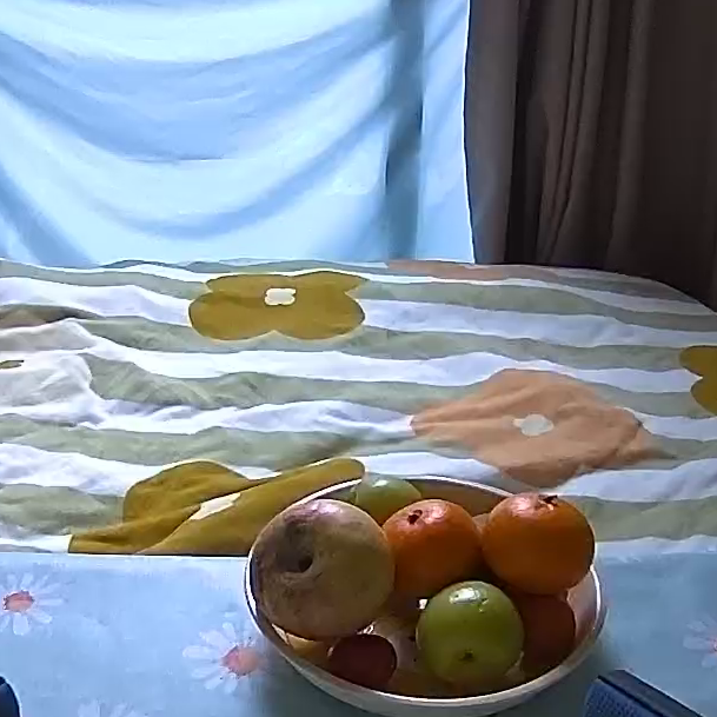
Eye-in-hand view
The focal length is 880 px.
**the large brownish apple at 322,569, width
Answer in a sentence.**
The width across the large brownish apple at 322,569 works out to 7.1 cm.

**Could you estimate how far the green apple at 471,633 is from the camera? Answer in a sentence.**
The green apple at 471,633 lies at roughly 42.0 cm from the camera.

**Distance between the green apple at 471,633 and the large brownish apple at 322,569 please
Answer in a sentence.**
The large brownish apple at 322,569 lies at a distance from the green apple at 471,633 of about 8.0 cm.

**For the flowered bedspread at 104,398 and the white bowl at 433,698, whose distance to the camera is larger? Answer in a sentence.**
Looking at the flowered bedspread at 104,398 and the white bowl at 433,698, the one further back is the flowered bedspread.

**What's the depth to the large brownish apple at 322,569? Answer in a sentence.**
The camera is separated from the large brownish apple at 322,569 by 41.8 cm.

